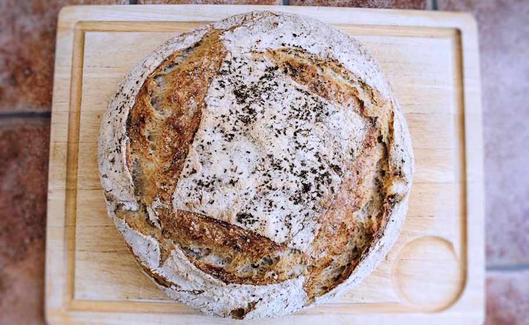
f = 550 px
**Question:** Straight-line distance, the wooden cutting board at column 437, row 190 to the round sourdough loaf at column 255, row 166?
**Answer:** About 180 millimetres

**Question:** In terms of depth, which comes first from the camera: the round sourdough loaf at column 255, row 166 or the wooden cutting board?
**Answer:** The round sourdough loaf

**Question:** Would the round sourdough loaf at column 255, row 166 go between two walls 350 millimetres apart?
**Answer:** Yes

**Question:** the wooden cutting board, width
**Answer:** About 373 millimetres

